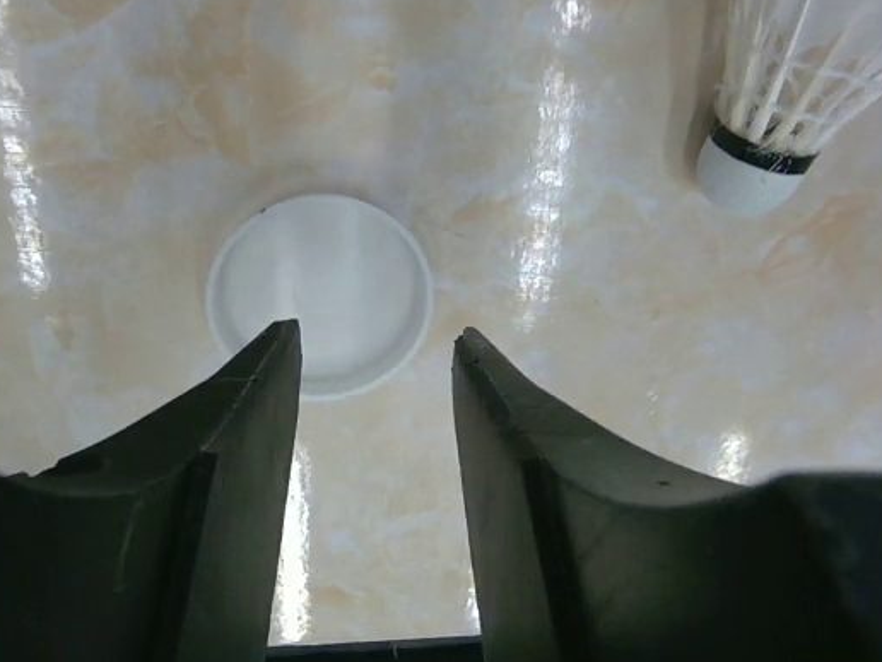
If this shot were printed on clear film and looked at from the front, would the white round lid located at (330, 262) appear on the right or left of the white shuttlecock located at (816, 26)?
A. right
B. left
B.
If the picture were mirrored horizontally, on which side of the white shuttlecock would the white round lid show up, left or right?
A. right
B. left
A.
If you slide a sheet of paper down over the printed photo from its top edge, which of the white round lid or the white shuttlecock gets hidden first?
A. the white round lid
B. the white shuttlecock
B.
